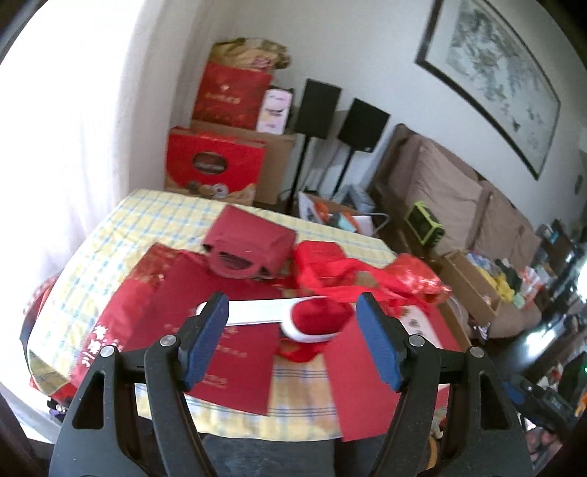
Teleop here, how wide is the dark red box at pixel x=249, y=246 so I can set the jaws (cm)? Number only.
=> 11.8
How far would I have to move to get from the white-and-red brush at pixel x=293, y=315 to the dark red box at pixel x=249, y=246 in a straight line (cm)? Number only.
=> 10.1
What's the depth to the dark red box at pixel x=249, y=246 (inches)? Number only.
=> 11.0
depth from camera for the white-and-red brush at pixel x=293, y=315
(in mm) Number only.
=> 240
